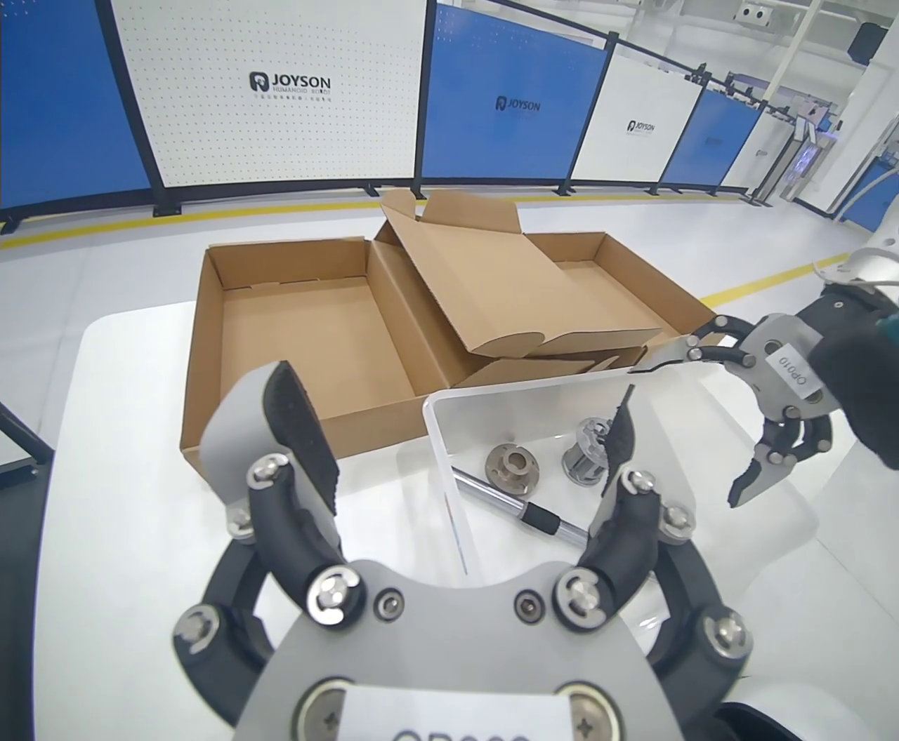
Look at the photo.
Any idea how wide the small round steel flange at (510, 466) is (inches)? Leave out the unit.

2.2

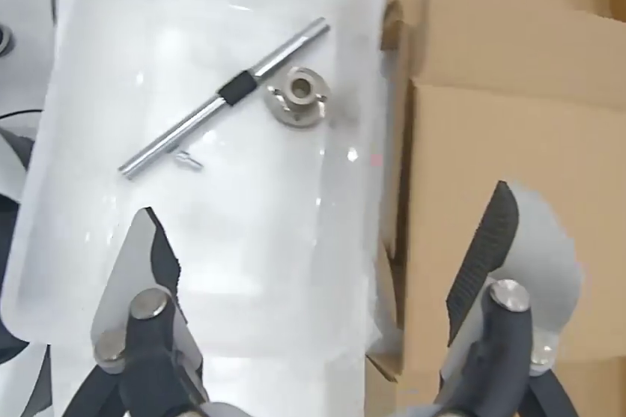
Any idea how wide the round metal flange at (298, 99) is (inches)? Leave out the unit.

2.2

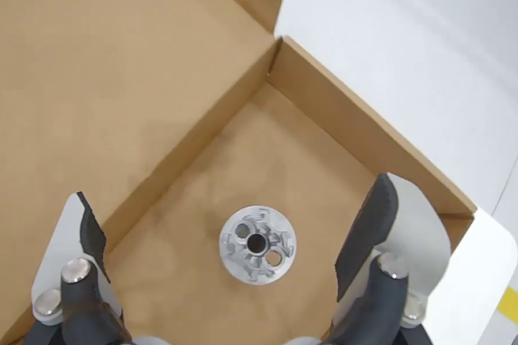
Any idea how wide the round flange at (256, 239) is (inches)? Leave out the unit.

2.2

